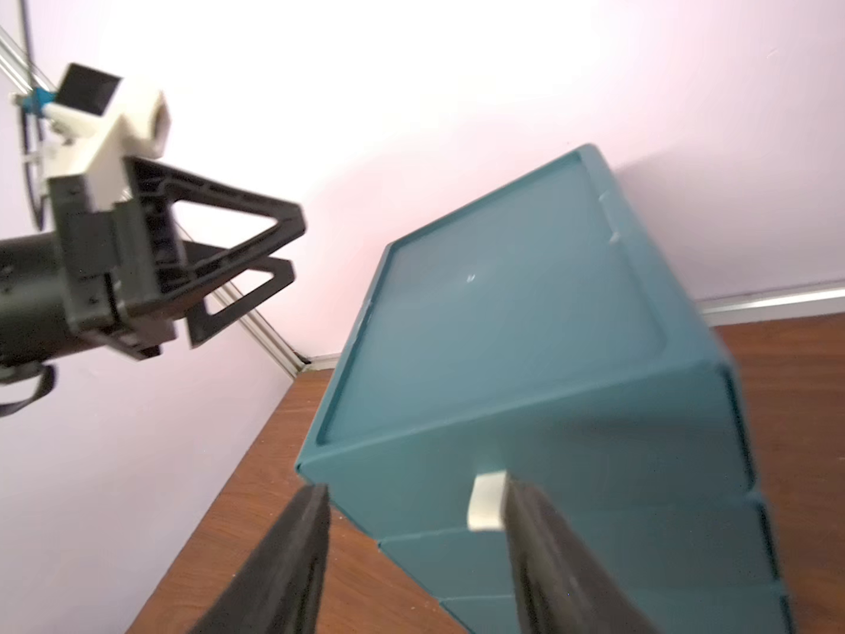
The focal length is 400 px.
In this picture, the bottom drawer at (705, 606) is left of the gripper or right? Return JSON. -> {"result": "right"}
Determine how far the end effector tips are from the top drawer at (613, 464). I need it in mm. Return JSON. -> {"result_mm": 96}
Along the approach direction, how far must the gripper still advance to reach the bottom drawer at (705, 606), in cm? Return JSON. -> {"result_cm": 5}
